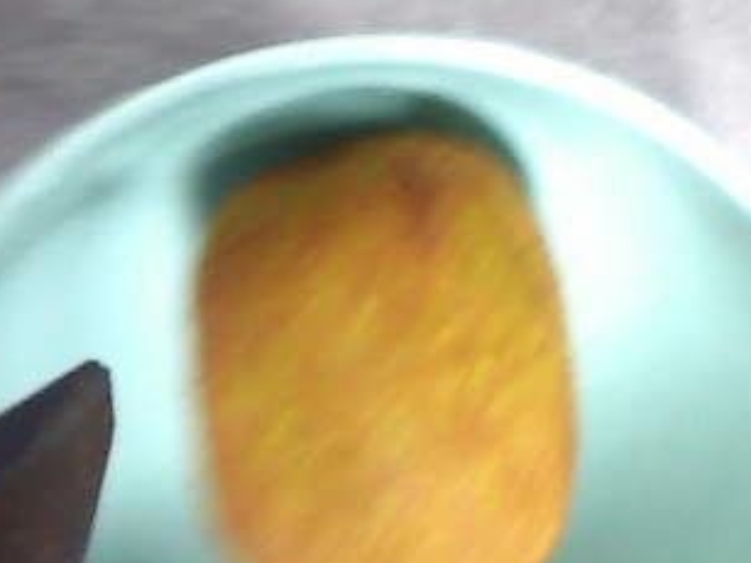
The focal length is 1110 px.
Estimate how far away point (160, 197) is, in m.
0.182
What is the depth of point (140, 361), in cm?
18.7
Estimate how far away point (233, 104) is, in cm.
17.4
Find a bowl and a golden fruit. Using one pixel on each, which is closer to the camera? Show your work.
Bowl: at (705, 512), depth ≈ 19.5 cm
Golden fruit: at (390, 375), depth ≈ 14.3 cm
Compare the depths: 14.3 < 19.5
Closer to the camera: golden fruit
